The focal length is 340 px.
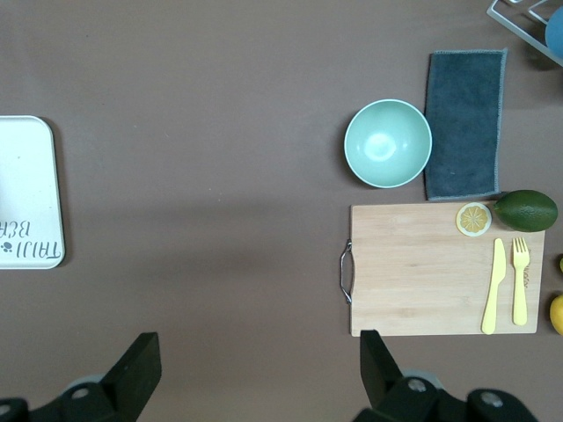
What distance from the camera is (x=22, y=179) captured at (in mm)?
583

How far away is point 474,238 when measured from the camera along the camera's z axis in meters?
0.58

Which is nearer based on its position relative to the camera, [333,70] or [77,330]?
[333,70]

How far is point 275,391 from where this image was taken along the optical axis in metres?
0.63

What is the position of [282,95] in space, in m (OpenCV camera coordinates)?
(-0.001, -0.193, 0.560)

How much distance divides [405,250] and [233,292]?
12.14 inches

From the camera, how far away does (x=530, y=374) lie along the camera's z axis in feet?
2.02

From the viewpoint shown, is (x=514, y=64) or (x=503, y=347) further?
(x=503, y=347)

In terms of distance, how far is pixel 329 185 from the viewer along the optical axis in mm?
579

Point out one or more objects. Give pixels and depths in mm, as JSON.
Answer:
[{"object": "cream bear-printed tray", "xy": [26, 194], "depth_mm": 587}, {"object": "wooden cutting board", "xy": [439, 268], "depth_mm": 585}, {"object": "mint bowl", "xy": [388, 142], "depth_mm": 557}]

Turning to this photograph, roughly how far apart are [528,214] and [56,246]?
778 mm

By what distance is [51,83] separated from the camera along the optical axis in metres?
0.56

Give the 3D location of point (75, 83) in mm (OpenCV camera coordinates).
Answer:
(-348, -216, 563)

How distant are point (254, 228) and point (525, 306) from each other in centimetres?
49.3

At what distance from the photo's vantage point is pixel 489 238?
0.58m

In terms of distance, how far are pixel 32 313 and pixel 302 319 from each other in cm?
49.6

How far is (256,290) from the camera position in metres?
0.61

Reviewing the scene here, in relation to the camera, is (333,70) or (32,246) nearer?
(333,70)
